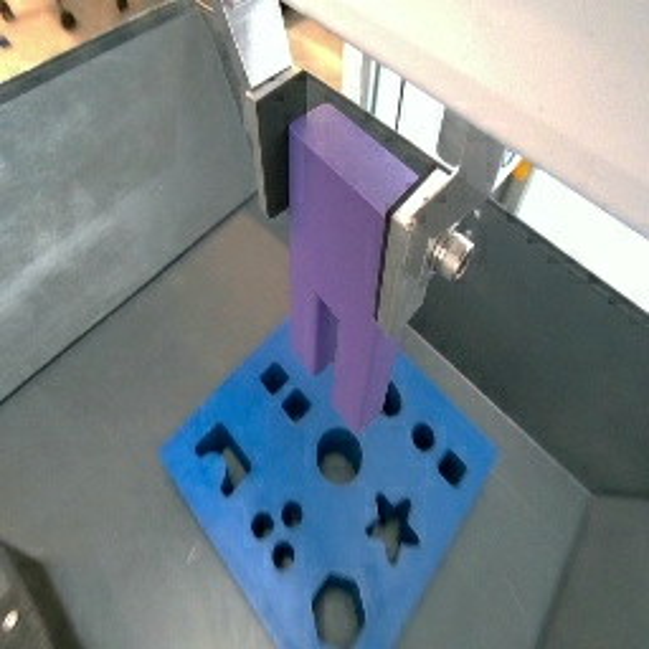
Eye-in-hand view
**Question:** Who is nearer to the camera, the surface at [328, 239] or the surface at [110, 120]?
**Answer:** the surface at [328, 239]

**Question:** How much distance separates the camera from the surface at [110, 295]?
**Answer:** 490 millimeters

**Question:** Estimate the real-world distance between the surface at [627, 495] and the surface at [363, 594].
**Answer:** 276 millimeters

**Question:** What's the depth to the surface at [363, 594]?
**Answer:** 316 millimeters

**Question:** Estimate the camera's range to the surface at [536, 602].
**Answer:** 362 millimeters

